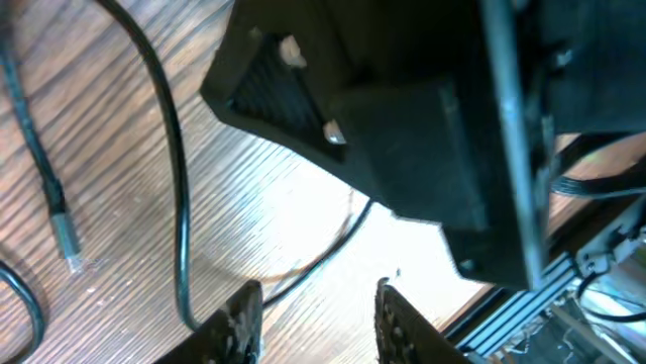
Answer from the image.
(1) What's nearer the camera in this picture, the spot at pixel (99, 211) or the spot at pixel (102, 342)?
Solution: spot at pixel (99, 211)
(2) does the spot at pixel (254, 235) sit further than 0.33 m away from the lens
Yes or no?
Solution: no
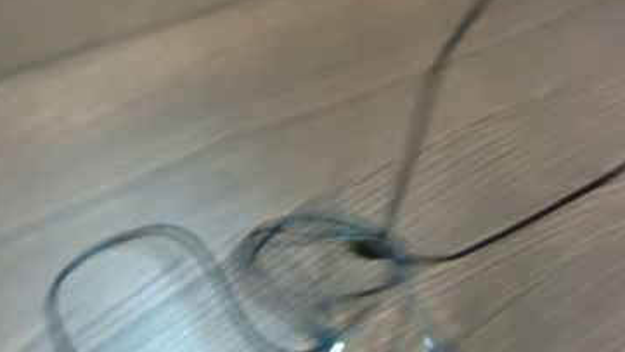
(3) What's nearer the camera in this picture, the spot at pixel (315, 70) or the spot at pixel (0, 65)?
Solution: spot at pixel (0, 65)
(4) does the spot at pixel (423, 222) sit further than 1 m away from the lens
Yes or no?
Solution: no
